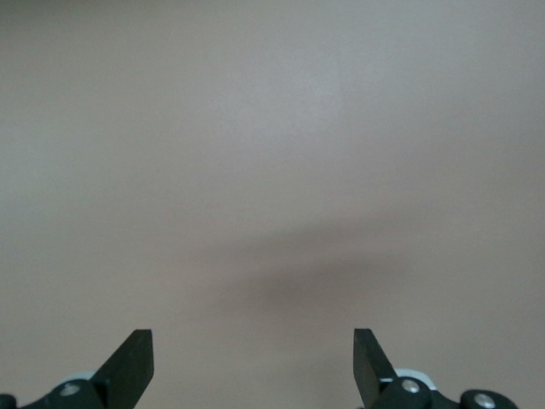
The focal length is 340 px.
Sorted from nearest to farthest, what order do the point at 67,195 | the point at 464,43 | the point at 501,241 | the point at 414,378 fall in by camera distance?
the point at 414,378 → the point at 464,43 → the point at 501,241 → the point at 67,195

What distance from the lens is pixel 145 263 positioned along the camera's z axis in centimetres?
59.2

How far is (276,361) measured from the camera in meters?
0.60

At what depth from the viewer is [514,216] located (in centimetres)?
52.2

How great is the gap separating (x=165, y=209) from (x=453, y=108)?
482 millimetres

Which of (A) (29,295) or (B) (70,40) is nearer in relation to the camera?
(B) (70,40)

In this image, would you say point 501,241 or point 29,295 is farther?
point 29,295

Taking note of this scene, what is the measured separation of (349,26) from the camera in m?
0.50

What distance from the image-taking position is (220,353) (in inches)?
23.76

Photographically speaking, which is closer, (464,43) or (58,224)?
(464,43)

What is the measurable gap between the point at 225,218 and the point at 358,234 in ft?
0.72

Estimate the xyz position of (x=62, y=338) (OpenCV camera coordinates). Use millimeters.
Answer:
(-390, 247, 629)

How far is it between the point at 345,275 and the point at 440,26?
40.2 cm

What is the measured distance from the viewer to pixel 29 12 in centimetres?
54.4

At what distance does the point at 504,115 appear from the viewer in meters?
0.50

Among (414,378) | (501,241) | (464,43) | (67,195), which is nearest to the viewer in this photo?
(414,378)

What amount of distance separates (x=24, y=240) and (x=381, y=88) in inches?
25.95

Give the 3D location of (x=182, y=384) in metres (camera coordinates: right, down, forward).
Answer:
(-0.164, 0.329, 0.620)

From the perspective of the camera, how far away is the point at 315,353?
1.925ft

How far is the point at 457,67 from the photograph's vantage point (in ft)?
1.64

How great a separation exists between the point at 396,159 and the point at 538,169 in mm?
212

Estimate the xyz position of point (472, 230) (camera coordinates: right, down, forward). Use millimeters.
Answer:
(315, 41, 531)

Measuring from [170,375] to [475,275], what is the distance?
1.821ft
